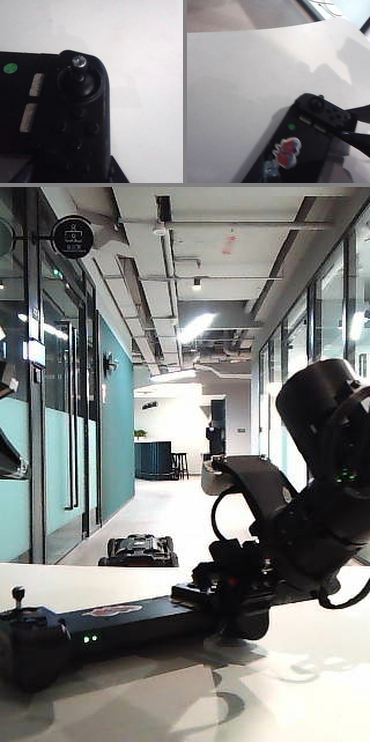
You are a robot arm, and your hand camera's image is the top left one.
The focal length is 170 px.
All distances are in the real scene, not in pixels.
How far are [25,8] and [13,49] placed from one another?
0.059 m

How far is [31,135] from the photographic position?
99mm

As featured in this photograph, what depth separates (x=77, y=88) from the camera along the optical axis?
0.109m

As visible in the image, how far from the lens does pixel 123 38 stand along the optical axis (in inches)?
7.15

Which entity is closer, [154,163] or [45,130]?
[45,130]

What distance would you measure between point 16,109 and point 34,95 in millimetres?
15

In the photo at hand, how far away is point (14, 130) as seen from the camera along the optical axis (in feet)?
0.355

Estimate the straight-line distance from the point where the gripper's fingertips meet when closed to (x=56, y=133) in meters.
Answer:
0.016

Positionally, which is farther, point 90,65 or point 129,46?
point 129,46

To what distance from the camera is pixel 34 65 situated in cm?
13.0

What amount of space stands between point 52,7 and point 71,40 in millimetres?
54

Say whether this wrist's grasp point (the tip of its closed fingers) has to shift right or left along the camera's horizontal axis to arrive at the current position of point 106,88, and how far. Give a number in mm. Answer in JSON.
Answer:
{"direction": "right", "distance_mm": 21}

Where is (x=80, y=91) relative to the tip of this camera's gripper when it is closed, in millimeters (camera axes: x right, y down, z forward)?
(4, -37, 12)

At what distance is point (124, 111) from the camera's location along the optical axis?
0.479ft

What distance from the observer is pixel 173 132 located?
0.459 ft

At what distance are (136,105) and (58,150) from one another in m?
0.083

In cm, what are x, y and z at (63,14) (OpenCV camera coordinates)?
(-3.2, -8.6, 19.4)

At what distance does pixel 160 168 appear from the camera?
0.128 metres

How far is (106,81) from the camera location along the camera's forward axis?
11.9 cm

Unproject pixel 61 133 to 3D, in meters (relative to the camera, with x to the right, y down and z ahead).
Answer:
(-0.017, 0.023, 0.096)

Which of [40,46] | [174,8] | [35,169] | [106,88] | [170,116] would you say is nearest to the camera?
[35,169]

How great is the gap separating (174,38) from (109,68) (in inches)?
3.13

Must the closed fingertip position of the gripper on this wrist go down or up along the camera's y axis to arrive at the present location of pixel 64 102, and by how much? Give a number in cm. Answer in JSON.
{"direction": "up", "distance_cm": 3.0}

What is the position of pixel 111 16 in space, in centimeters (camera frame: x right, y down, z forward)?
(2.2, -8.3, 19.5)

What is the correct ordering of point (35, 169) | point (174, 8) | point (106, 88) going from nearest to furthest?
point (35, 169) < point (106, 88) < point (174, 8)

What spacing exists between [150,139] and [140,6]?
0.152 m

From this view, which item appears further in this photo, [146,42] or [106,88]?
[146,42]
